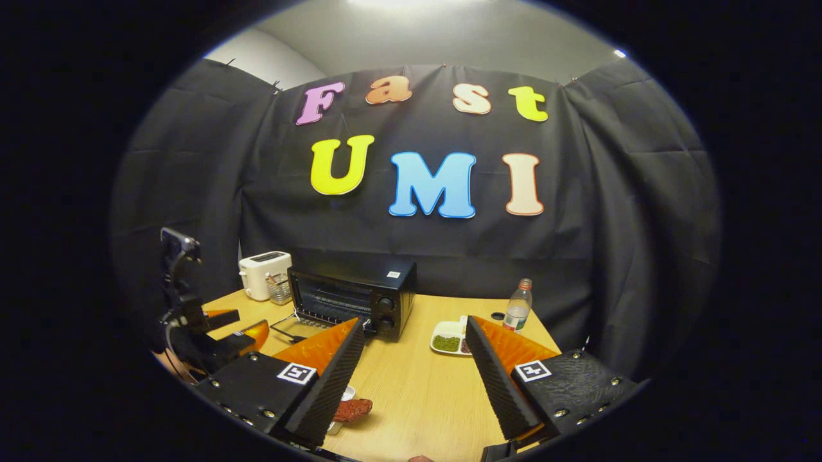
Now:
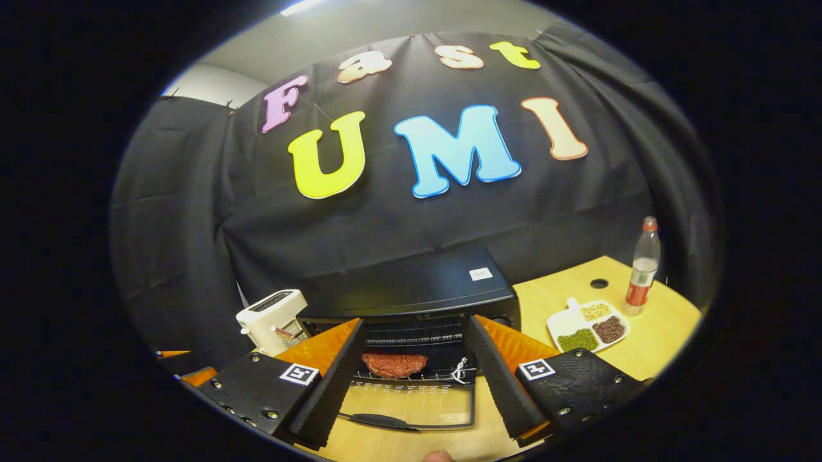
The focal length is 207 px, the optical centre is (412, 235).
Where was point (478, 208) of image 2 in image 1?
[429, 233]
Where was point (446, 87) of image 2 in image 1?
[446, 129]
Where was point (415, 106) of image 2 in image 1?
[414, 141]
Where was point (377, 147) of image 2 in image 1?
[377, 167]
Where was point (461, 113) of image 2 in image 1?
[446, 157]
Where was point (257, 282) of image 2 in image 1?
[257, 240]
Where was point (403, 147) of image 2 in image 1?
[393, 173]
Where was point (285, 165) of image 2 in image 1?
[306, 159]
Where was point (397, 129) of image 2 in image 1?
[393, 158]
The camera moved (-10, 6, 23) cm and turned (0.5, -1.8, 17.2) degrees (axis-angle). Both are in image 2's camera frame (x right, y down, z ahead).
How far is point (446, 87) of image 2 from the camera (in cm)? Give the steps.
Same point in image 1: (446, 129)
Lens distortion: too large to triangulate
Depth by eye ≈ 53.1 cm
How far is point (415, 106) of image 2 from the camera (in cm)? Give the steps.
Same point in image 1: (414, 141)
Lens distortion: too large to triangulate
Depth by eye ≈ 55.5 cm
